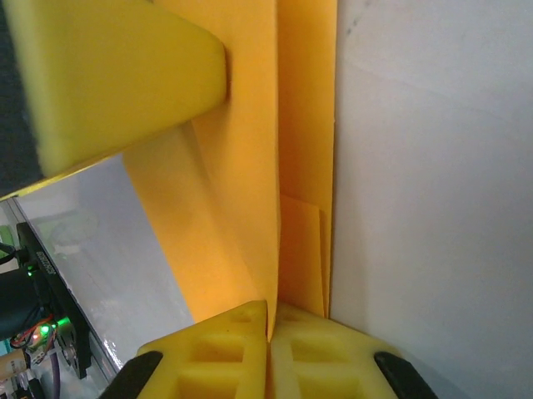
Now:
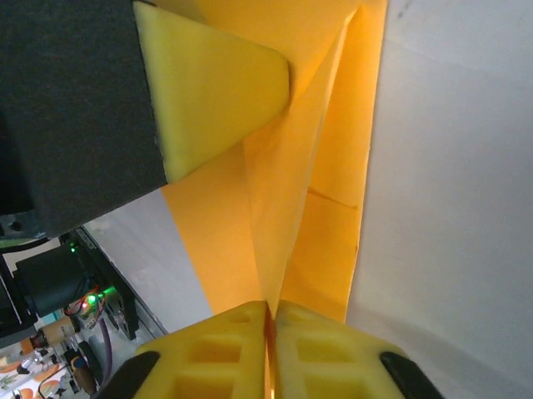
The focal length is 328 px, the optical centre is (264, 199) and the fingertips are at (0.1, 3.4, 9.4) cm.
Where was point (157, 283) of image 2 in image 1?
[115, 316]
